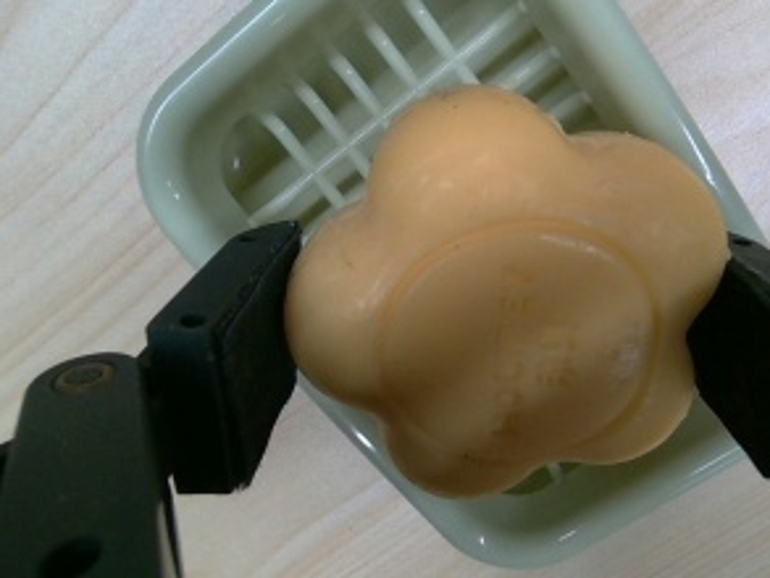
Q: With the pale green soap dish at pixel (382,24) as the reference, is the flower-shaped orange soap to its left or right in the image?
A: right
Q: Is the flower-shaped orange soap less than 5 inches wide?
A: yes
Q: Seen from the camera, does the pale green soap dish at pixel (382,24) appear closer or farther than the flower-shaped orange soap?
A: farther
